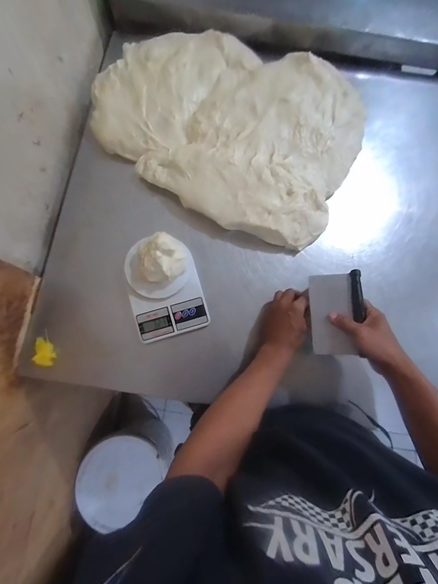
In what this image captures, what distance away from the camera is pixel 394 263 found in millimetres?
657

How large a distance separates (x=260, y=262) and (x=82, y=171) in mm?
488

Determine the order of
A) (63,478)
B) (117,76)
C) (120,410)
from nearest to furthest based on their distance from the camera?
(117,76) < (63,478) < (120,410)

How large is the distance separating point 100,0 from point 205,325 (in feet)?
2.883

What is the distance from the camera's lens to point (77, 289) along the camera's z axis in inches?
25.27

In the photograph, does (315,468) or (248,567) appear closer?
(248,567)

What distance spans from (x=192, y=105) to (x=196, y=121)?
0.042 meters

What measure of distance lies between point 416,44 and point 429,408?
85.9 cm

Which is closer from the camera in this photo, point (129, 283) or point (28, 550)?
point (129, 283)

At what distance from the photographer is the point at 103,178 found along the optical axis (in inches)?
27.03

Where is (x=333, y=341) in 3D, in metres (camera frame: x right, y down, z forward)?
(0.209, 0.091, 0.525)

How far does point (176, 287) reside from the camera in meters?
0.594

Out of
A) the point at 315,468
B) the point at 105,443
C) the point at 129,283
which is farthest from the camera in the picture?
the point at 105,443

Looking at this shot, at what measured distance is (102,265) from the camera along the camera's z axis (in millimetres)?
650

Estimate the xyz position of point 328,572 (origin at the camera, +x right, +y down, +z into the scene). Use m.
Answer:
(0.073, 0.189, 0.194)

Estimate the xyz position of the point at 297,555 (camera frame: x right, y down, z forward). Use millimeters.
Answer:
(56, 188, 206)

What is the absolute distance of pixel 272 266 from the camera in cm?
64.7

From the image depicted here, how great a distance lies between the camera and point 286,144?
635 millimetres

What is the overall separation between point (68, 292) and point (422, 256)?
2.624 ft

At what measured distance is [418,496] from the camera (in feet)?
0.918

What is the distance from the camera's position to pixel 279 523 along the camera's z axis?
23.5cm

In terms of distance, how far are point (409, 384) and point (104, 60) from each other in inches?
41.59

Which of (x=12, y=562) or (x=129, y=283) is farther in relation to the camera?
(x=12, y=562)
